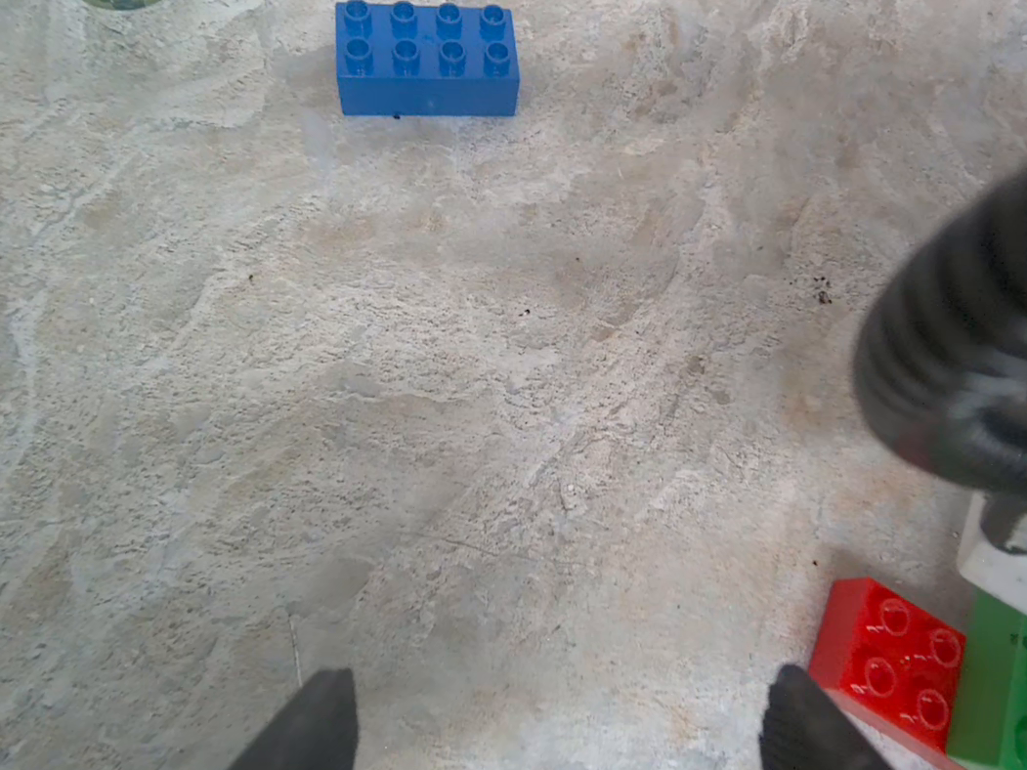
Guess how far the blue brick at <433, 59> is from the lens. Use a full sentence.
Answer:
The blue brick at <433, 59> appears at a camera distance of 22.6cm.
